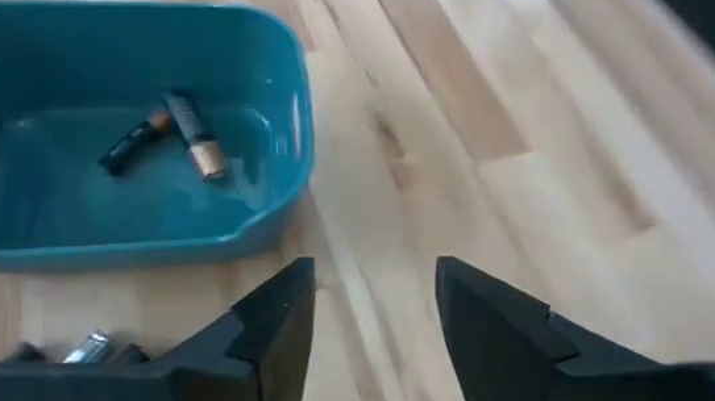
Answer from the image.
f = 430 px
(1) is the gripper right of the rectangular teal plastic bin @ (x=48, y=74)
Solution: yes
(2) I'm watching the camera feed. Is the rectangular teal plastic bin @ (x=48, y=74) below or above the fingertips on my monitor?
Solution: above
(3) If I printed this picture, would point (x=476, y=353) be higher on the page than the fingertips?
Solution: no
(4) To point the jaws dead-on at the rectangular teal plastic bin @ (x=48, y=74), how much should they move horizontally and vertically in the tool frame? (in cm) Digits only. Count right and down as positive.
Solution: (-15.3, -4.5)
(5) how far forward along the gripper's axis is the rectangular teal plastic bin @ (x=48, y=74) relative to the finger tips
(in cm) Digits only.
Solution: 11.7
